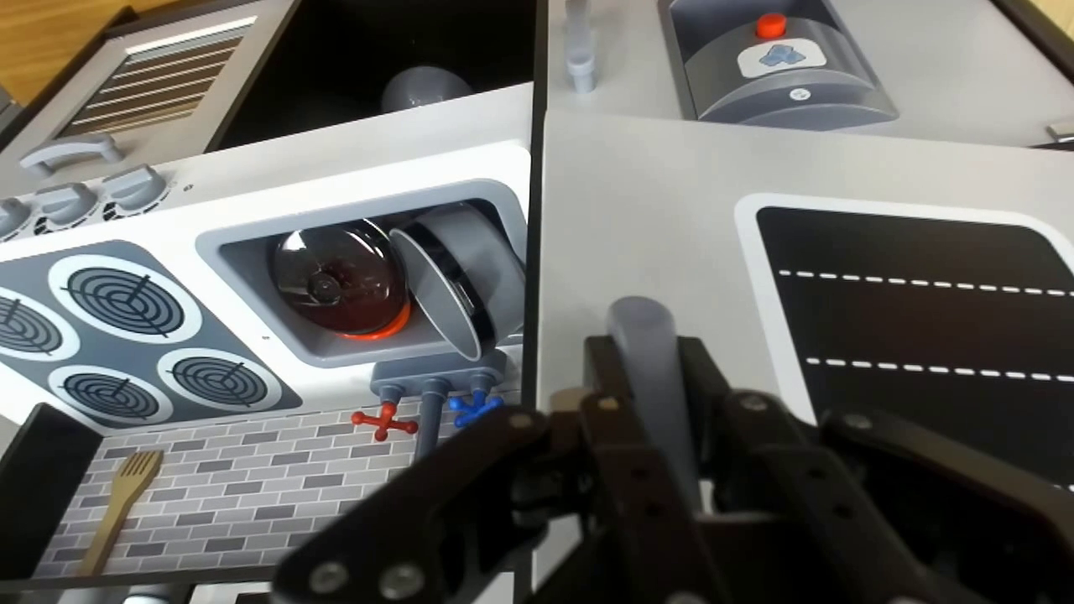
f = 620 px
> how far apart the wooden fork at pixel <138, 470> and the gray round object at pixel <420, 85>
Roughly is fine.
~57 cm.
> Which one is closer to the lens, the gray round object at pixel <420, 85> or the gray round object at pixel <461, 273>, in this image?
The gray round object at pixel <461, 273>.
